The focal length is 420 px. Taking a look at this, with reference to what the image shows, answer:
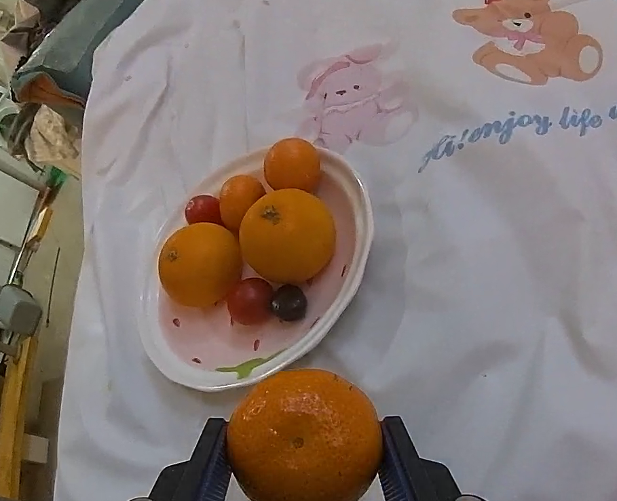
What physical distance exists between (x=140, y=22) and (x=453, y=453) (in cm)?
71.3

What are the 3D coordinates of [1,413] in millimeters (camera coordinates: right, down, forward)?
(-1168, 557, 1174)

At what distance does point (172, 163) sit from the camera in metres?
0.420

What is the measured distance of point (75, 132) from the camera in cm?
78.4

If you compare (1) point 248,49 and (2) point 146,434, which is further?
(1) point 248,49

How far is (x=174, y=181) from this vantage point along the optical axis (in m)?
0.402

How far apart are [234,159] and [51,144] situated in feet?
2.228

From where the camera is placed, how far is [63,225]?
1.952 m

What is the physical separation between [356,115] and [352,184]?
3.14 inches

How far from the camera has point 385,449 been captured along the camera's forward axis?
100mm

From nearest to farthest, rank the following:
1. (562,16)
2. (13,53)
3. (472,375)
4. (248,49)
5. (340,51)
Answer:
(472,375), (562,16), (340,51), (248,49), (13,53)

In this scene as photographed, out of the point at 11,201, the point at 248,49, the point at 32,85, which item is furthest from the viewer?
the point at 11,201

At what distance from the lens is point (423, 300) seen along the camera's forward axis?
22.3 centimetres

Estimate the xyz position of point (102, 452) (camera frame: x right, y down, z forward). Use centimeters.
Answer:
(-16.3, 15.2, 27.2)

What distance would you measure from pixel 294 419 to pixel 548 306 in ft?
0.496

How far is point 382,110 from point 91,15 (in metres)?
0.562

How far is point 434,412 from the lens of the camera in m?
0.190

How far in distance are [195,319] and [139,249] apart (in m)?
0.110

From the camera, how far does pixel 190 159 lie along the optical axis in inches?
16.10

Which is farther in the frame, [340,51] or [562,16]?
[340,51]

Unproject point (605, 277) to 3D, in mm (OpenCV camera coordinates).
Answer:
(149, 7, 173)

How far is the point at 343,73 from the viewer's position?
0.360 meters

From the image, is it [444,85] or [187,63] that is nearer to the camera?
[444,85]
